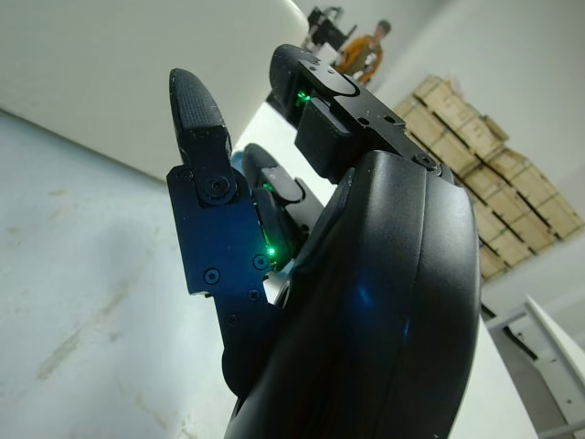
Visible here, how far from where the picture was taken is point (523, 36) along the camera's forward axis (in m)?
2.568

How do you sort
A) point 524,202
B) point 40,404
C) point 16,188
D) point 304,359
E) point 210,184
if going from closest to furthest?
point 304,359 → point 210,184 → point 40,404 → point 16,188 → point 524,202

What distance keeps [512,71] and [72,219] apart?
12.343 feet

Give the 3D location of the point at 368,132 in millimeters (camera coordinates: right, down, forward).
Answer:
(28, -27, 90)

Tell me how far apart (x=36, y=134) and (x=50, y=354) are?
0.488 feet

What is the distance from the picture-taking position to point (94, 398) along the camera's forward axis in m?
0.118

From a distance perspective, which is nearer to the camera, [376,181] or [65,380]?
[376,181]

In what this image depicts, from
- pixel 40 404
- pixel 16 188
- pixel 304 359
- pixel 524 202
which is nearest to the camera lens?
pixel 304 359

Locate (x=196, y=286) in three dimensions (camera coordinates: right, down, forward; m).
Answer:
(-0.023, 0.019, 0.073)

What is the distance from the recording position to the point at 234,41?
6.68 inches

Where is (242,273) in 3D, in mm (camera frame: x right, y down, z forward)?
(-11, 16, 74)

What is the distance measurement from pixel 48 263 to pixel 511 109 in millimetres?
3749

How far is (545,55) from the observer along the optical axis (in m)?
2.535

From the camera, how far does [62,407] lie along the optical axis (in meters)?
0.109

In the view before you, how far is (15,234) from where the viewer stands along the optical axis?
0.138 meters

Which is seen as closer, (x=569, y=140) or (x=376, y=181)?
(x=376, y=181)

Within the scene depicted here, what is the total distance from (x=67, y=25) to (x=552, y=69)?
12.614 ft

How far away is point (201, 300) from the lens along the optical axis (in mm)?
187

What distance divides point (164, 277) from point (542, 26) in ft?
12.750

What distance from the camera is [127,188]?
206 mm

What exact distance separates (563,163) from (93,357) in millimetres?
3934

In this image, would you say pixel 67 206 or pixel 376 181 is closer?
pixel 376 181

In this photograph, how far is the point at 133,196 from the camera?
205mm
